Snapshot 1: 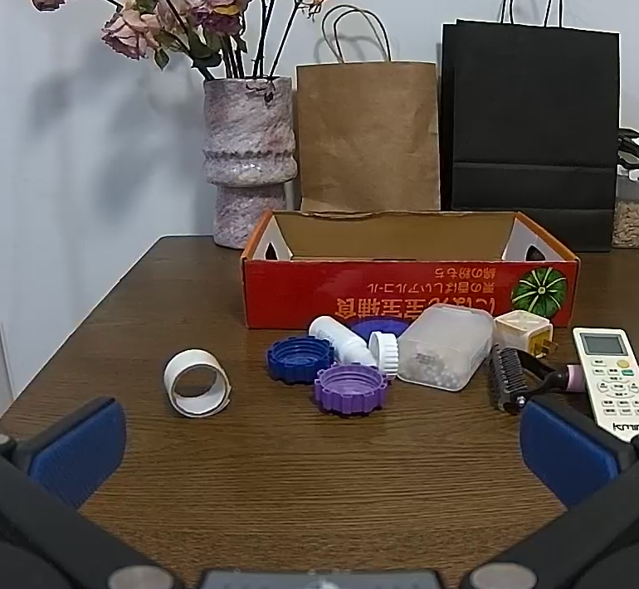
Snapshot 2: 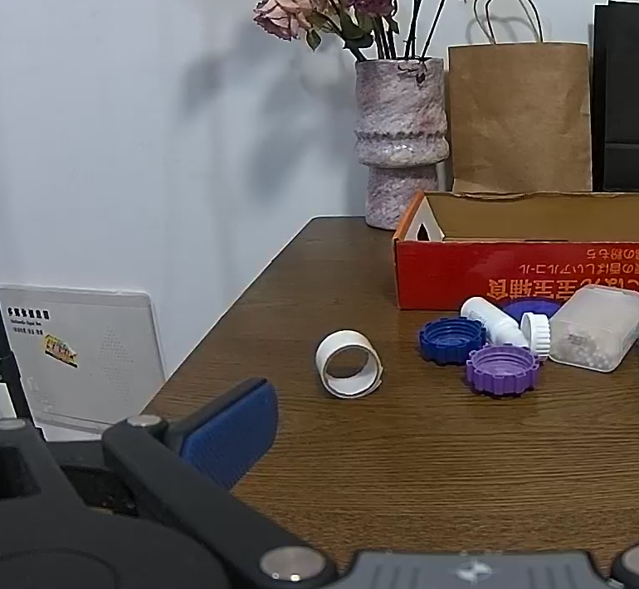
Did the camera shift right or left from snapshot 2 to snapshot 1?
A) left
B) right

B) right

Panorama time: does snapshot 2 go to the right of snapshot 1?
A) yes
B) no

B) no

